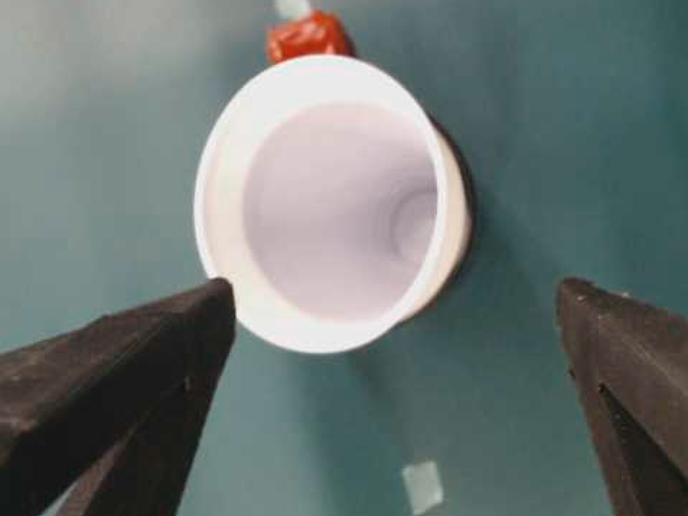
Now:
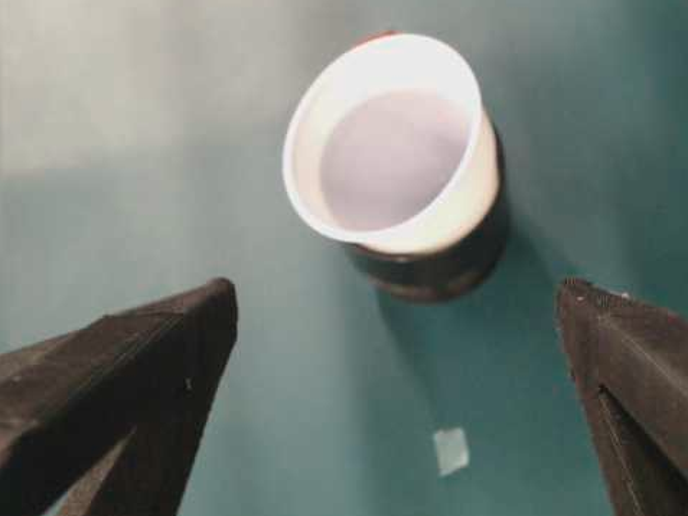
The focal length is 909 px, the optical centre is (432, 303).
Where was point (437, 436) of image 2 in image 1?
[407, 471]
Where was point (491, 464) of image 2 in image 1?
[468, 502]
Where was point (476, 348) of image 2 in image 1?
[445, 369]
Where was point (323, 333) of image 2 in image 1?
[268, 355]
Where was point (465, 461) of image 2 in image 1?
[439, 499]
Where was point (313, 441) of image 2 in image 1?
[269, 481]
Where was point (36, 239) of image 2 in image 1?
out of view
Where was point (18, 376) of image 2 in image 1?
on the gripper
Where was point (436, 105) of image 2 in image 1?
[383, 120]
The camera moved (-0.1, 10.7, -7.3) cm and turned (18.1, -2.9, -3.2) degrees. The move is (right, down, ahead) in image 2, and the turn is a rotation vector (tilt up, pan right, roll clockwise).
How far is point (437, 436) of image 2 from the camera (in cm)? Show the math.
Same point in image 1: (407, 471)
Lens distortion: small
With the camera's turn undone = (407, 471) rotated by (-18.1, 2.9, 3.2) degrees = (434, 797)
Disparity in y = 797 - 436 = 361 px
Pixels from centre = 797 - 303 = 494 px
Depth = (focal length × move down - pixels from centre × move ahead) / disparity = (909 × 10.7 - 494 × (-7.3)) / 361 = (9726.3 - (-3606.2)) / 361 = 13332.5 / 361 = 36.9 cm
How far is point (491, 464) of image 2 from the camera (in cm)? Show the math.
Same point in image 1: (468, 502)
Lens distortion: small
With the camera's turn undone = (468, 502) rotated by (-18.1, 2.9, 3.2) degrees = (501, 842)
Disparity in y = 842 - 464 = 378 px
Pixels from centre = 842 - 303 = 539 px
Depth = (focal length × move down - pixels from centre × move ahead) / disparity = (909 × 10.7 - 539 × (-7.3)) / 378 = (9726.3 - (-3934.7)) / 378 = 13661 / 378 = 36.1 cm
